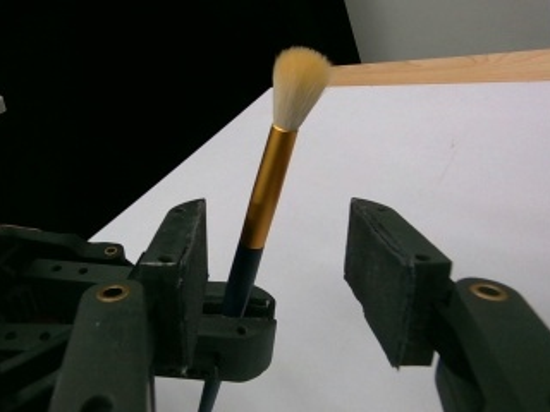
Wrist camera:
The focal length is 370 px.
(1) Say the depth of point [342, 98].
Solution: About 0.491 m from the camera.
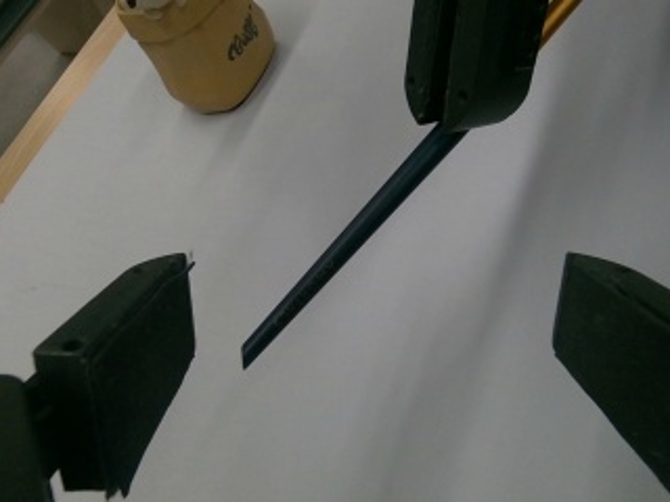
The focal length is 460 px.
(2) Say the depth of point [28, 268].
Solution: About 0.311 m from the camera.
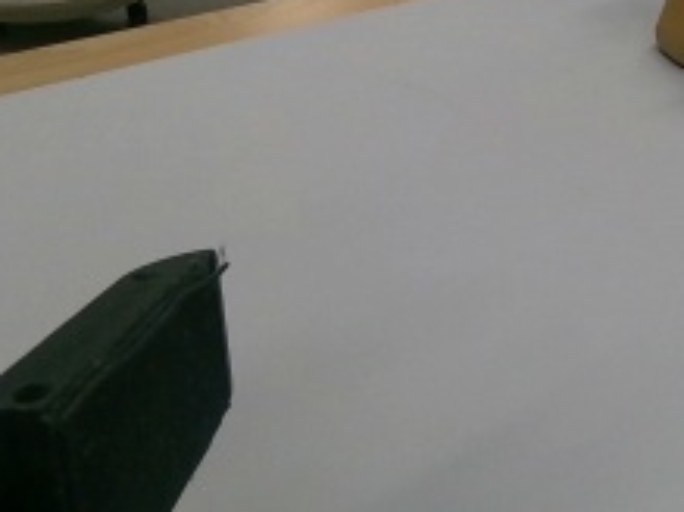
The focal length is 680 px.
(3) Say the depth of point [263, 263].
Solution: About 0.278 m from the camera.
